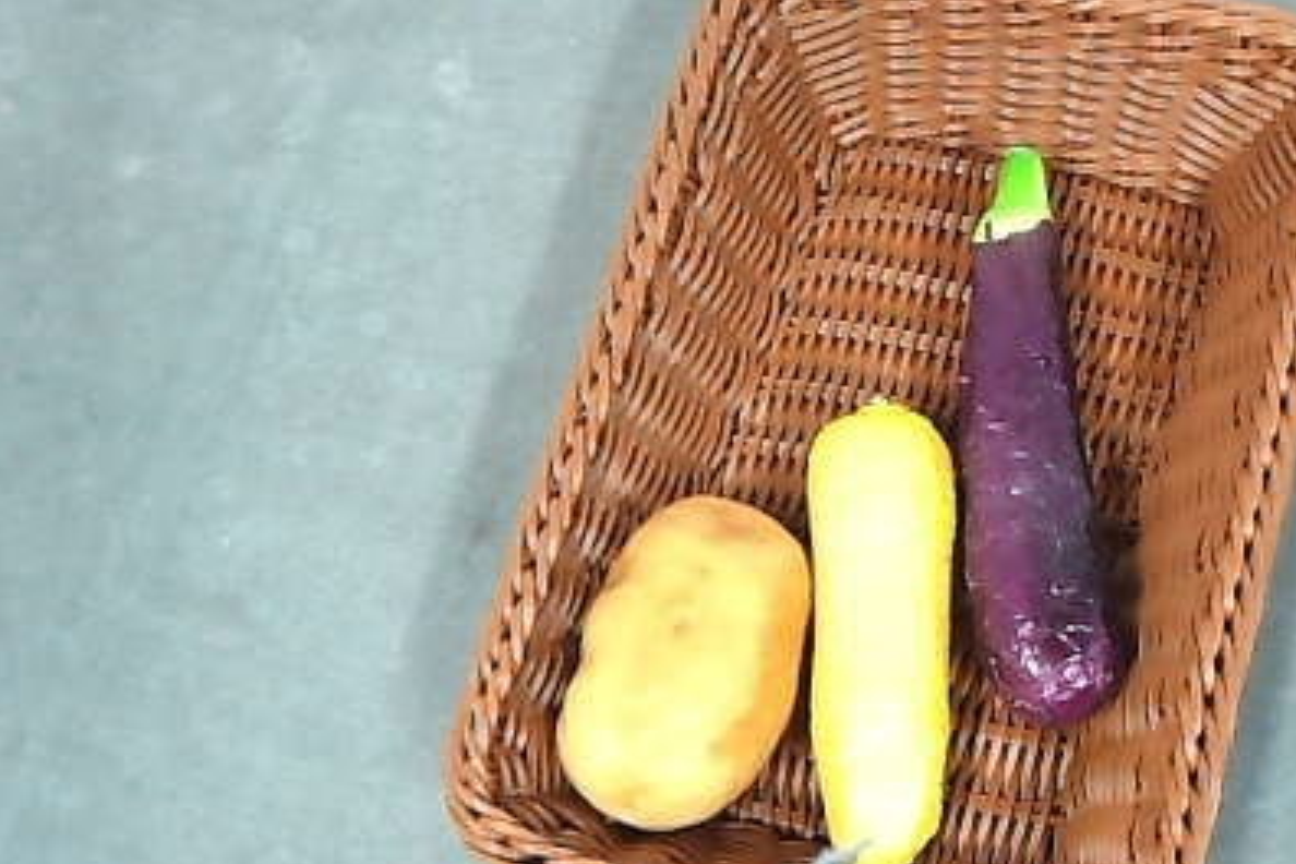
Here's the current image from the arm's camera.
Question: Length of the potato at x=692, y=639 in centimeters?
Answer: ~9.1 cm

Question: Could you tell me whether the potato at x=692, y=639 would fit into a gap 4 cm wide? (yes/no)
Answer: No

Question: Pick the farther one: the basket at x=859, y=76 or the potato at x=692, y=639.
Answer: The basket

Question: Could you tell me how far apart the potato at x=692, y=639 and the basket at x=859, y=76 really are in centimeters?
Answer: ~19.7 cm

